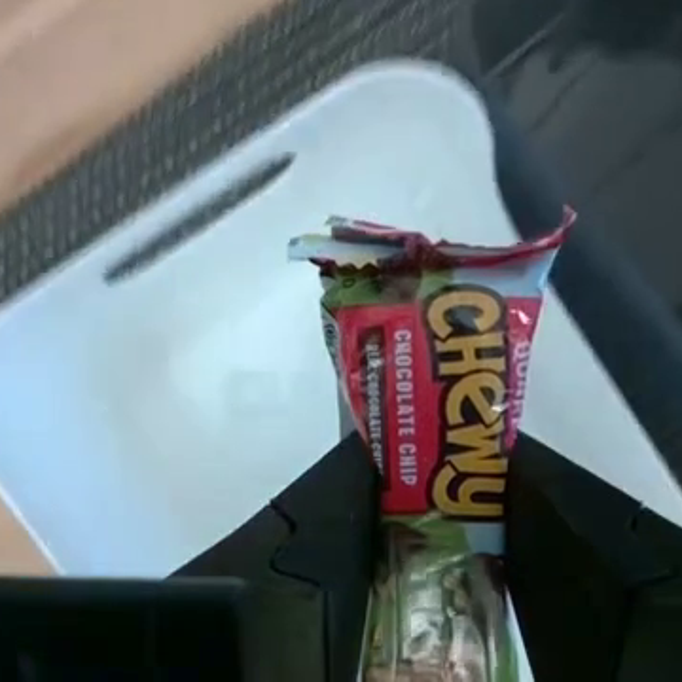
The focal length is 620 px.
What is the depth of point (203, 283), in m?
0.211
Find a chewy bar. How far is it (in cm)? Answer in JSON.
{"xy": [429, 304], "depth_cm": 8.7}
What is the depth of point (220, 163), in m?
0.215
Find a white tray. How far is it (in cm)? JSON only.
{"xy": [146, 398], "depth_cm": 20.8}
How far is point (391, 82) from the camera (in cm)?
21.8
